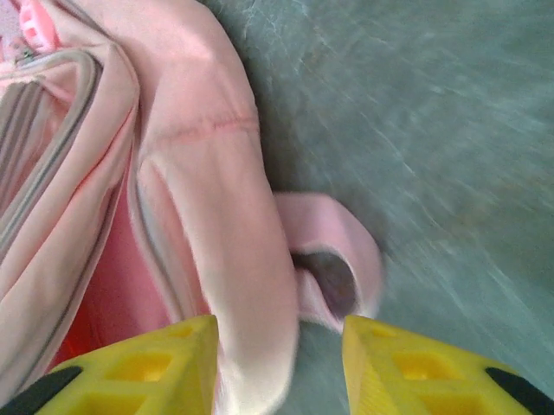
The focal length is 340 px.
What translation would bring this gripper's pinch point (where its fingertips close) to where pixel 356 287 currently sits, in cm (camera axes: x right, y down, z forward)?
(2.9, -0.3, 3.9)

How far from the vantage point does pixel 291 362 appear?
0.461 ft

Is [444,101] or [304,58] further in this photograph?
[304,58]

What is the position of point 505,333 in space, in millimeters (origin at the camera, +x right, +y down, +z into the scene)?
(71, 41, 106)

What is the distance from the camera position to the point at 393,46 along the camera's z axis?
112 mm

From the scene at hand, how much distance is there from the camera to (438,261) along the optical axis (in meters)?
0.12

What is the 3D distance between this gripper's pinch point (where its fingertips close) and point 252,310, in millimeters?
40

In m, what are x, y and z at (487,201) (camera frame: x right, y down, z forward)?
(0.063, -0.001, 0.102)

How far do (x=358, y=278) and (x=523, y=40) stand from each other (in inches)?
3.48

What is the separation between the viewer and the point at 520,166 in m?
0.10

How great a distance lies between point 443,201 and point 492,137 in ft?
0.08

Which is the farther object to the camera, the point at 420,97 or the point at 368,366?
the point at 420,97

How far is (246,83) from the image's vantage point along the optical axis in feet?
0.48

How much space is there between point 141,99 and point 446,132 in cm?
13.9

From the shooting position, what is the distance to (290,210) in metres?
0.15

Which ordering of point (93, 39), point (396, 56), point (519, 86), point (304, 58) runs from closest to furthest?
1. point (519, 86)
2. point (396, 56)
3. point (304, 58)
4. point (93, 39)

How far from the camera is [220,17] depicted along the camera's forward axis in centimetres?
16.4

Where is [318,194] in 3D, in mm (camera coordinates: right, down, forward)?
(17, -4, 146)

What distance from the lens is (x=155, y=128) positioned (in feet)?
0.45

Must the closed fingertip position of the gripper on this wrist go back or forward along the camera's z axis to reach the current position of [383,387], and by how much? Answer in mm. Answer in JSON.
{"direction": "back", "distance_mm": 34}

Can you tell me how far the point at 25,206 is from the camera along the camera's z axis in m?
0.15

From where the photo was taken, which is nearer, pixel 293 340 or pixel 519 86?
pixel 519 86

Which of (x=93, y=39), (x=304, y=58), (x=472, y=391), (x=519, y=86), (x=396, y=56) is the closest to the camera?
(x=472, y=391)

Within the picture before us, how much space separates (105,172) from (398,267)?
0.438 feet

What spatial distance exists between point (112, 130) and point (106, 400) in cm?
13.1

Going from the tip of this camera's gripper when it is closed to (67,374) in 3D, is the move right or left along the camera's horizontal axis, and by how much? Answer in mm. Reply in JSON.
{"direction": "left", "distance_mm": 39}

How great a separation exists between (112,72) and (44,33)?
3.82 inches
